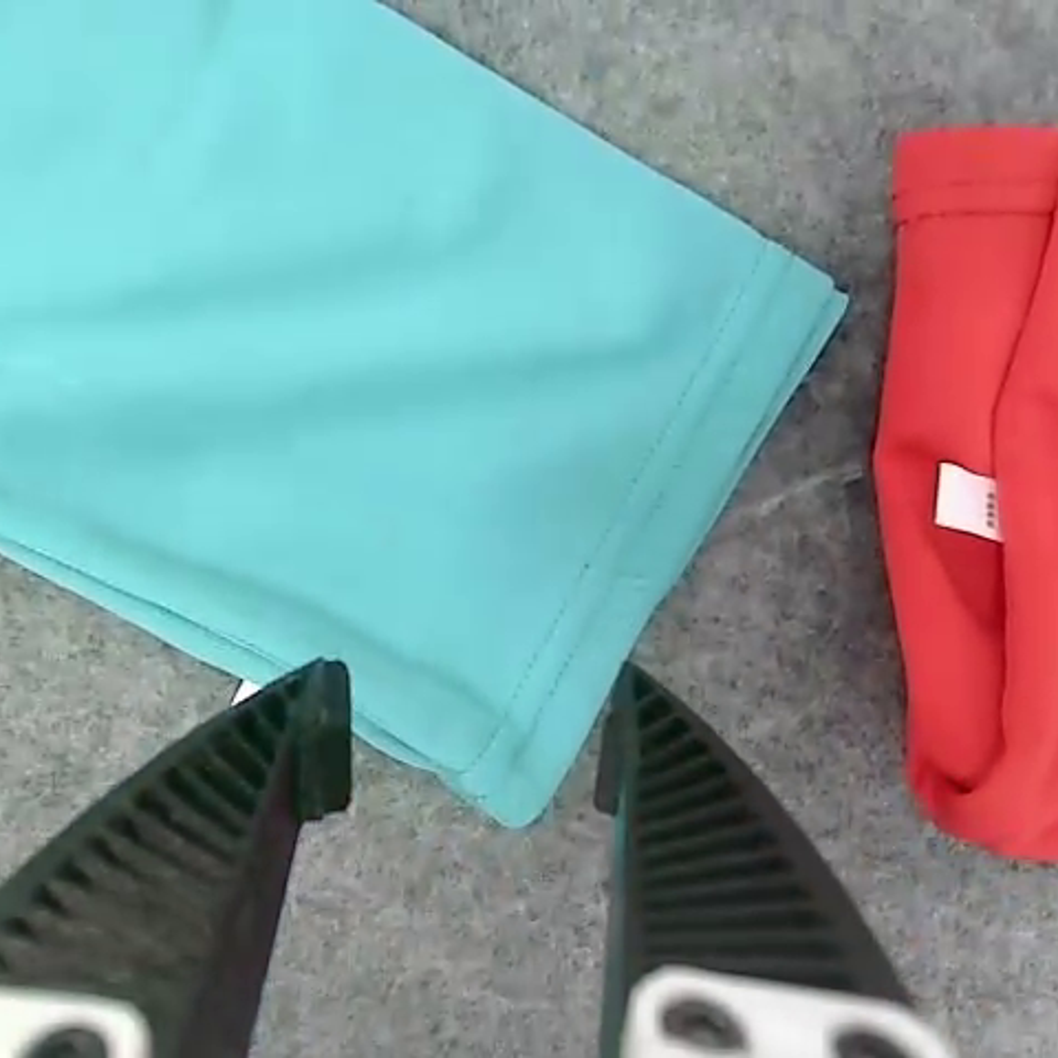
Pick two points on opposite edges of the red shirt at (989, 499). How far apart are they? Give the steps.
Physical size ≈ 15.2 cm
Opposite edges: (989, 128), (989, 845)
Apparent size = 845 - 128 = 717 px
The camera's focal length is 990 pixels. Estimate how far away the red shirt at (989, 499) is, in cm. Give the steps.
Distance from the camera = focal length × physical size / apparent size = 990 × 15.2 / 717 = 21.0 cm
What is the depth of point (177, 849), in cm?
9.5
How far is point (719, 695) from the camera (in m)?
0.24
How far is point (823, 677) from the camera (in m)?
0.24
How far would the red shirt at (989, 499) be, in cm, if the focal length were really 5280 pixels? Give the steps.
Distance from the camera = focal length × physical size / apparent size = 5280 × 15.2 / 717 = 111.9 cm
